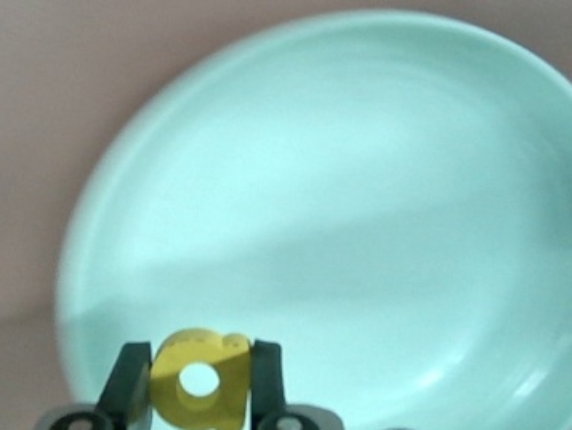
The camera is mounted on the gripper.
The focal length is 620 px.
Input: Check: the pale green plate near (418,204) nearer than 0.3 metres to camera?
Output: yes
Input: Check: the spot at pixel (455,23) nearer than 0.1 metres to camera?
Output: no
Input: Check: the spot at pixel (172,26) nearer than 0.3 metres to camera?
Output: yes
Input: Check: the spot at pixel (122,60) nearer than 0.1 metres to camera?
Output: no
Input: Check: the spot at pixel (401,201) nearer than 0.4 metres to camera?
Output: yes
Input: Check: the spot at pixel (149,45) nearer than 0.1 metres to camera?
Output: no
